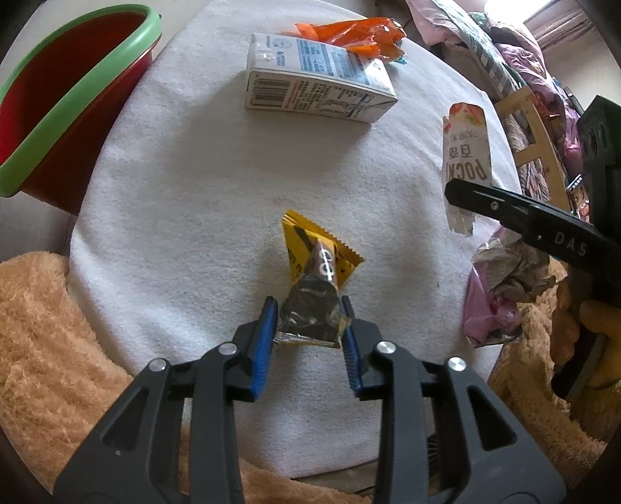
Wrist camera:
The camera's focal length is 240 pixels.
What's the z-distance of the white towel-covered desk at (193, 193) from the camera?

The range from the camera to the white towel-covered desk at (193, 193) is 12.6 cm.

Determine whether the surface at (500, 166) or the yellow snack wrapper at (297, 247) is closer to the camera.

Between the surface at (500, 166) and the yellow snack wrapper at (297, 247), the one more in the foreground is the yellow snack wrapper at (297, 247).

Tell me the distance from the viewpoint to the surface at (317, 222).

Looking through the camera, the surface at (317, 222) is about 14.8 cm away.

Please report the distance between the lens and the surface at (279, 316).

The surface at (279, 316) sits 10.5 cm from the camera.

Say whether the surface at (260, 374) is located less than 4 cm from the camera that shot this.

no

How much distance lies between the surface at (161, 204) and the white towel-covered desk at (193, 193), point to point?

The segment joining the surface at (161, 204) and the white towel-covered desk at (193, 193) has a length of 2.1 cm.

